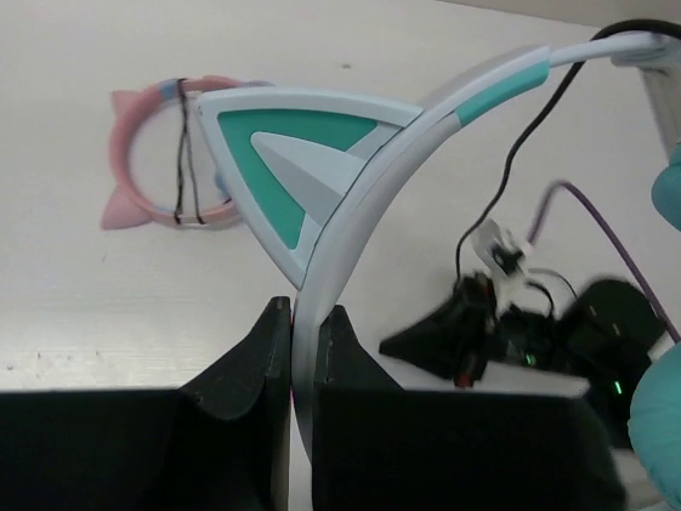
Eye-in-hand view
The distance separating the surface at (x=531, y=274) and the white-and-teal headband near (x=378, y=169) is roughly 55.7 cm.
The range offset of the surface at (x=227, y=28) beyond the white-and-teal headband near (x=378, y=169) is 49.8 cm.
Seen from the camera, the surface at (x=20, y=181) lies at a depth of 48.8 cm.
